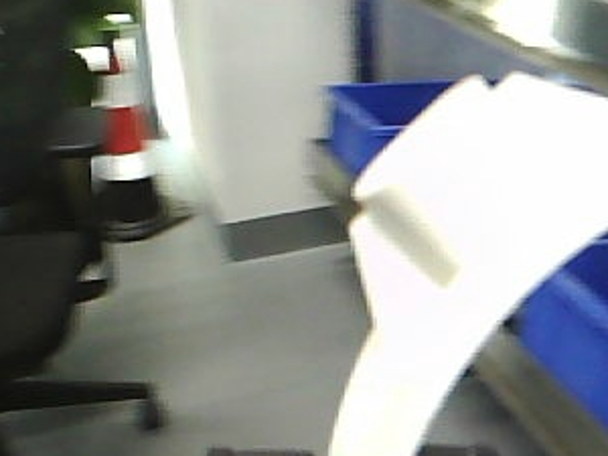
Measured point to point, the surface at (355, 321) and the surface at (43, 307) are 0.84 metres apart.
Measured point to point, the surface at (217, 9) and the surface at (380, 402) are 2.19 metres apart.
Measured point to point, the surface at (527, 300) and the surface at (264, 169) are 1.07 metres apart.
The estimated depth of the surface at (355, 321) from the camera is 2.27 metres.
